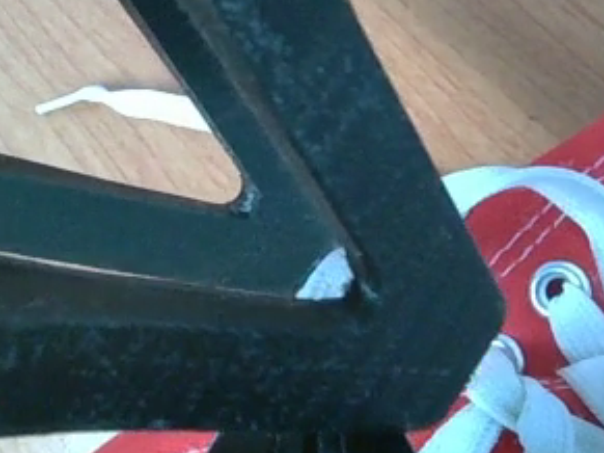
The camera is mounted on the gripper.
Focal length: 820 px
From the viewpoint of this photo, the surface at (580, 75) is one hundred eighty-three millimetres away.
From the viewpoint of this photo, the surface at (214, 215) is one hundred nine millimetres away.
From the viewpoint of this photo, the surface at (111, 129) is two hundred thirty-four millimetres away.
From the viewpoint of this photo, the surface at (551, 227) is one hundred thirty-five millimetres away.
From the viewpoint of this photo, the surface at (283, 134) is sixty-two millimetres away.
